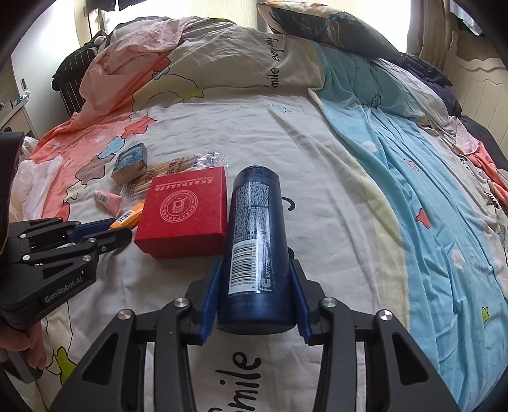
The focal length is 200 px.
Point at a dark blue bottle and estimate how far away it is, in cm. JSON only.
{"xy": [254, 304], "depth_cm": 8.3}
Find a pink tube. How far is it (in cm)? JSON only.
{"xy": [113, 202], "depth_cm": 18.8}
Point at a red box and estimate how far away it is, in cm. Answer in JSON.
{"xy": [184, 219], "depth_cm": 13.2}
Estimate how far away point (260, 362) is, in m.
0.108
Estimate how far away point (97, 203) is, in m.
0.193
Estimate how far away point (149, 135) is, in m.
0.280
